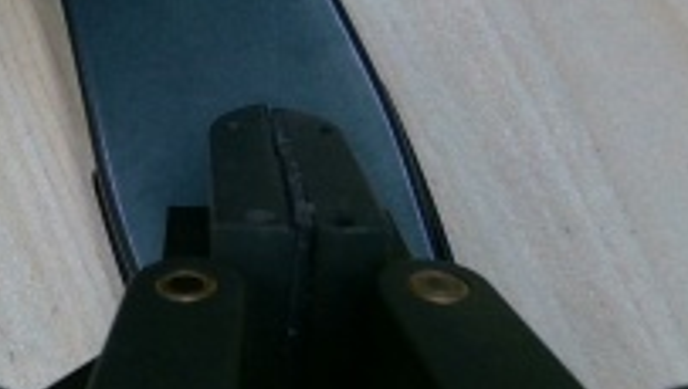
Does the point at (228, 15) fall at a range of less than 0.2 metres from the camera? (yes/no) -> yes
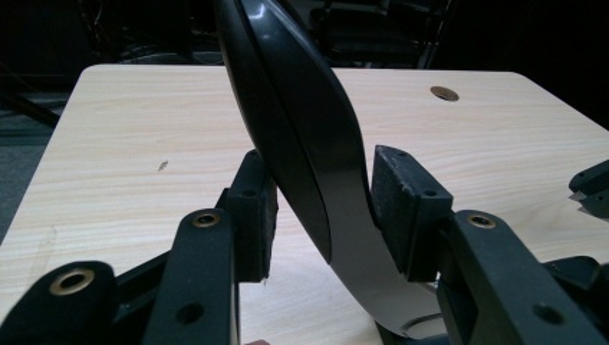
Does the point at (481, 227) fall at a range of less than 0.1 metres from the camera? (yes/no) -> yes
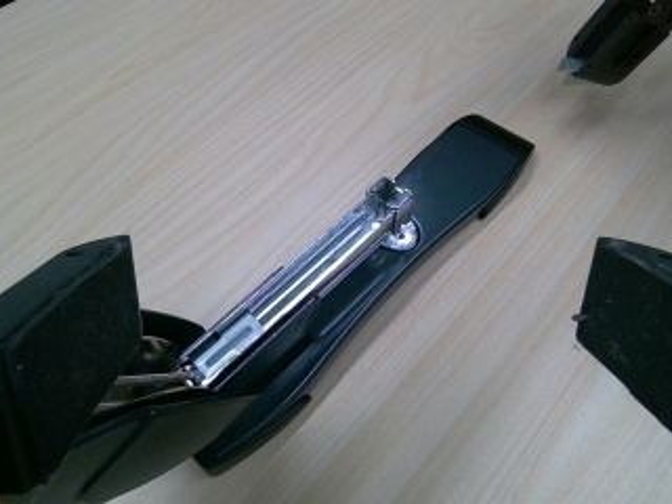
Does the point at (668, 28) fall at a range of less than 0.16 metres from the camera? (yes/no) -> no
